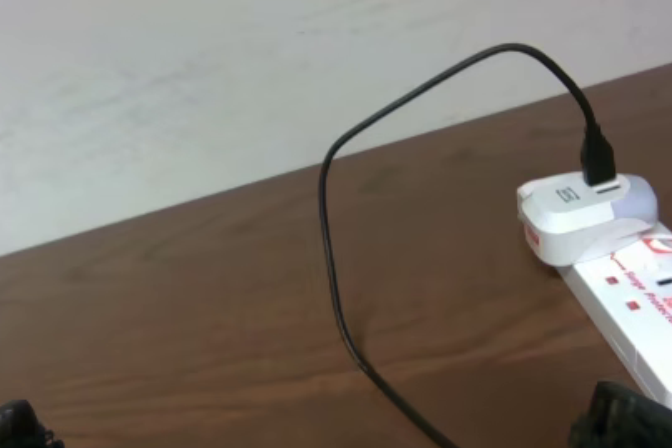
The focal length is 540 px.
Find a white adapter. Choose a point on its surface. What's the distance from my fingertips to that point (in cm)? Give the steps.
Where the fingertips would meet: pixel (298, 441), depth ≈ 9.5 cm
White adapter: pixel (583, 220), depth ≈ 30.1 cm
Ahead = object depth - fingertip depth = 30.1 - 9.5 = 20.6 cm
Right of the fingertips ≈ 15.9 cm
Down from the fingertips ≈ -4.7 cm
Distance = sqrt(ahead^2 + right^2 + down^2) = sqrt(20.6^2 + 15.9^2 + (-4.7)^2) = 26.4 cm
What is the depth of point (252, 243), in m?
0.506
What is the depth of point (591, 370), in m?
0.278
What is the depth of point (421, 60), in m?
0.540
